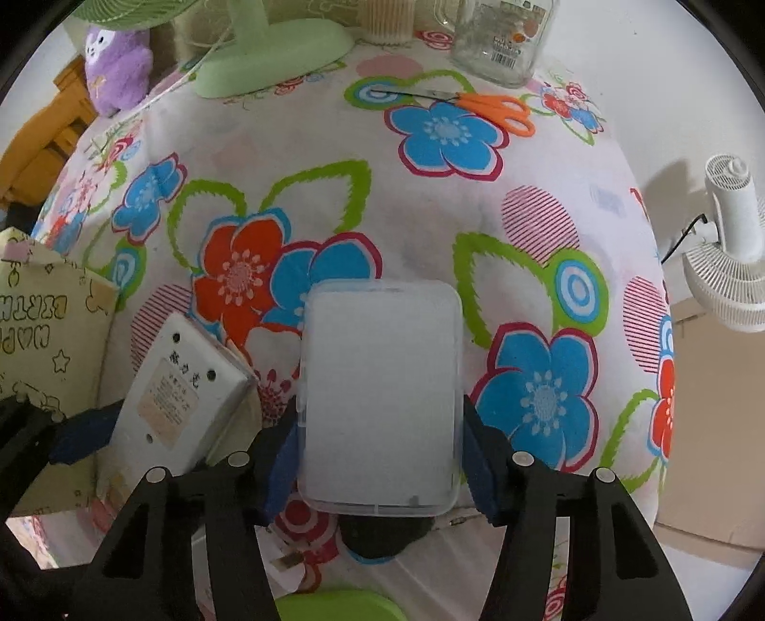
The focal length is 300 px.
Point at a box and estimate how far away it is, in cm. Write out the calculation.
Pixel: (379, 397)
Endpoints: (298, 396), (463, 398)
Size in the image = sqrt((463 - 298)**2 + (398 - 396)**2) = 165 px
Physical size ~ 5.7 cm
Distance = focal length * physical size / size in the image = 300 * 5.7 / 165 = 10.4 cm
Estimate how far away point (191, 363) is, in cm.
9.3
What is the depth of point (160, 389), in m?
0.091
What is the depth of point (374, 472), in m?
0.089
